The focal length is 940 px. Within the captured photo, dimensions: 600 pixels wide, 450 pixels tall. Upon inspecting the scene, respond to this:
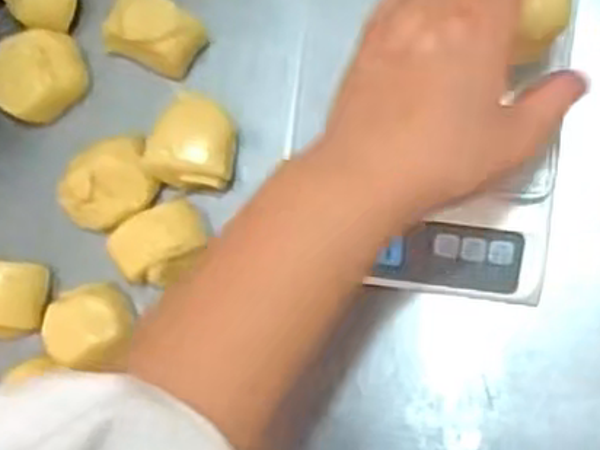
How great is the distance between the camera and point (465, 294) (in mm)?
505

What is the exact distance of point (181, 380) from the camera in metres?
0.34

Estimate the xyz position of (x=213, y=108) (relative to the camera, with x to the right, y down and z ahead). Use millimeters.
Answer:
(-45, -63, 523)

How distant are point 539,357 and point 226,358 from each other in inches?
9.11

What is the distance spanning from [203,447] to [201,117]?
265 millimetres

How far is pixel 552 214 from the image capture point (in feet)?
1.66

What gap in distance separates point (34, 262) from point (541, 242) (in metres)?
0.28

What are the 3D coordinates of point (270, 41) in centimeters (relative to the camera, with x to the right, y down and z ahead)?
(-1.5, -10.2, 53.7)

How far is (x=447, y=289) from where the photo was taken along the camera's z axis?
0.51 meters

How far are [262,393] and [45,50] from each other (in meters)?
0.28

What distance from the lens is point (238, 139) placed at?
21.35 inches

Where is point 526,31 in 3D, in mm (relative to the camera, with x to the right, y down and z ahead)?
(105, -89, 429)

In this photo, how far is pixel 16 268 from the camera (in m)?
0.53

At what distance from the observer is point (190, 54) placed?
54.0cm

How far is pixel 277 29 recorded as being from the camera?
0.54 metres

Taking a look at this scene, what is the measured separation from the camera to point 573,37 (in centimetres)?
51.0
